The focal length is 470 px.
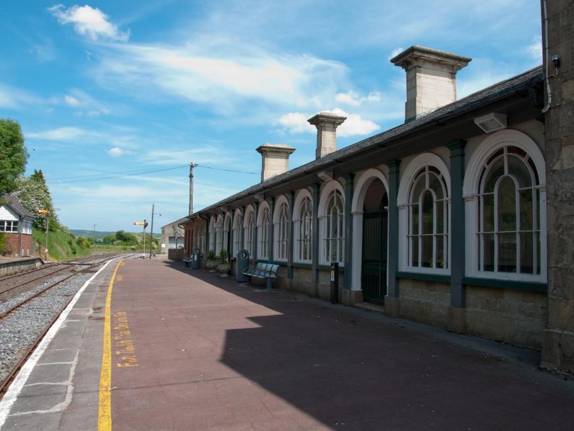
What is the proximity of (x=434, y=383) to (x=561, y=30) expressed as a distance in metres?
4.35

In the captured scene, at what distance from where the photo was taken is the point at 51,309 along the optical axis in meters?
11.6

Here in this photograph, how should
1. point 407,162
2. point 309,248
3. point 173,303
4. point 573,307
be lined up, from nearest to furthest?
point 573,307, point 407,162, point 173,303, point 309,248

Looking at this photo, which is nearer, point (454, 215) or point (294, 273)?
point (454, 215)

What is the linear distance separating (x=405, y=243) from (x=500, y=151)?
2.80 meters

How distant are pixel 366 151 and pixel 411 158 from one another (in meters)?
0.96

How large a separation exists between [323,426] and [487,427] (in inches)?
54.0

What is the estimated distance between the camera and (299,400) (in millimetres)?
4635

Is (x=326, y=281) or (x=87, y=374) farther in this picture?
(x=326, y=281)

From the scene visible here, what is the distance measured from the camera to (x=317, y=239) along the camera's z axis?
1363cm

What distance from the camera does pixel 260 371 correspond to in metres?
5.67

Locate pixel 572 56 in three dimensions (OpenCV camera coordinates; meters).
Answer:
(3.26, -1.82, 5.37)

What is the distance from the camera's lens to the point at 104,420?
13.5 ft

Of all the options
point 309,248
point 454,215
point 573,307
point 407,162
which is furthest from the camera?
point 309,248

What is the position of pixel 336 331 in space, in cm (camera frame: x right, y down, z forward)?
(86, 201, 826)

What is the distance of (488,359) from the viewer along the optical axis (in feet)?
20.0

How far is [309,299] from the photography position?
13.1 meters

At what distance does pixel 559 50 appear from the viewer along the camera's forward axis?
5524 mm

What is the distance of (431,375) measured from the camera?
5.47 metres

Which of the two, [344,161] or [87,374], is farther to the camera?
[344,161]

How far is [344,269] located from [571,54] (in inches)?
289

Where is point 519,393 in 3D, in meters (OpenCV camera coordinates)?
(2.36, 1.81, 4.77)

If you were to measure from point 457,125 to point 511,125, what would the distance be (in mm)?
825
